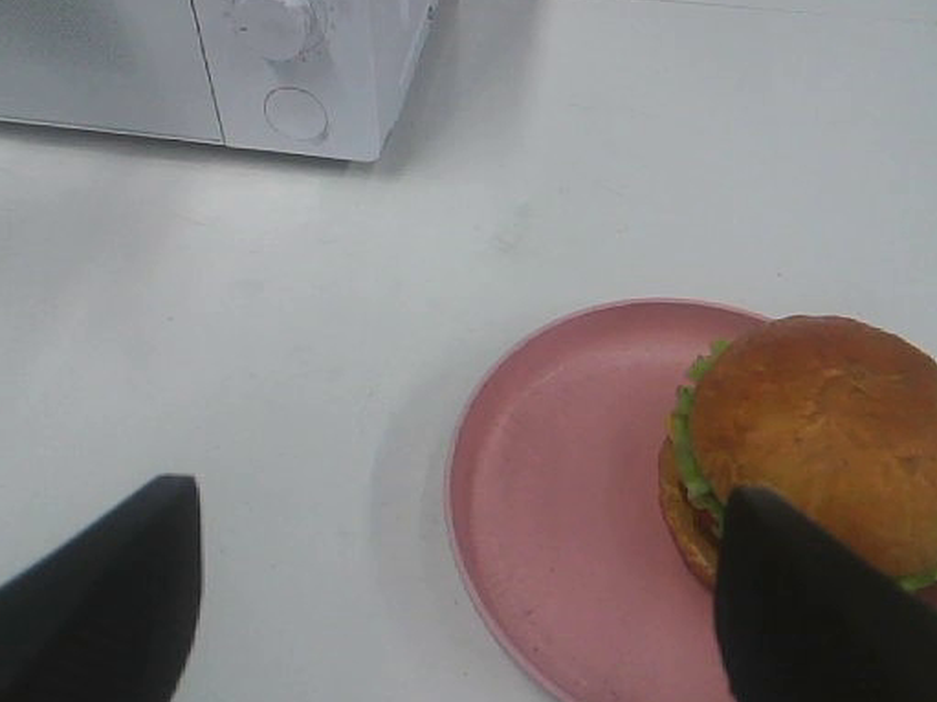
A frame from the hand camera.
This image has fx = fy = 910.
Are my fingertips within 600 millimetres of the pink plate seen at x=562, y=506? Reply YES or NO.
Answer: YES.
Measure the gap from the fingertips to the burger seen at x=837, y=442. Answer in mm. Digits only.
Answer: 231
